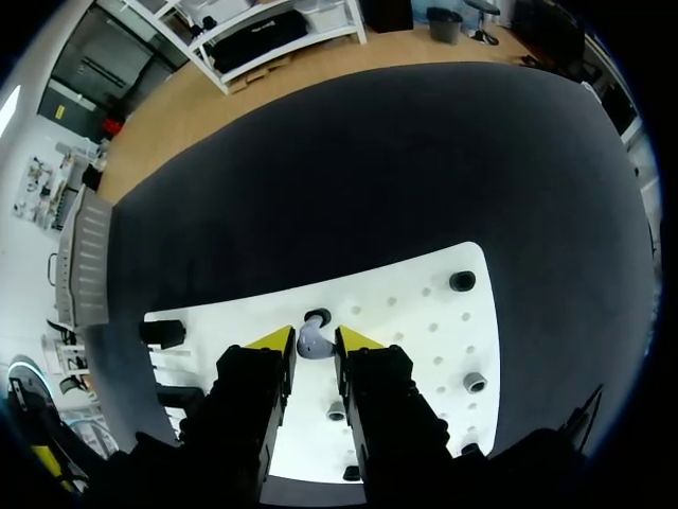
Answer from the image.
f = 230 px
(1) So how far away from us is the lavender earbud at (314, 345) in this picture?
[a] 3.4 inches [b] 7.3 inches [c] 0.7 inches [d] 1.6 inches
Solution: a
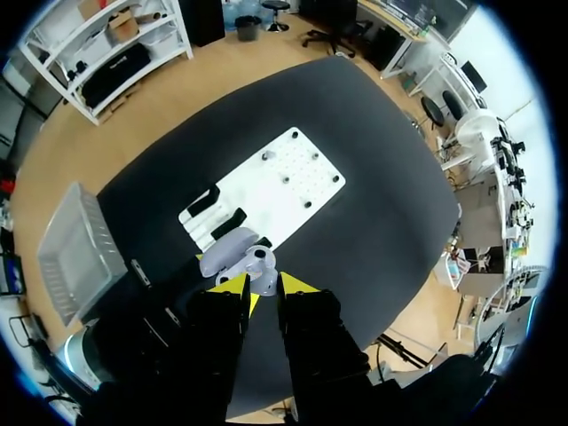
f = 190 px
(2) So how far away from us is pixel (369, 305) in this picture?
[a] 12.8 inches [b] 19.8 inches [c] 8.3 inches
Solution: a
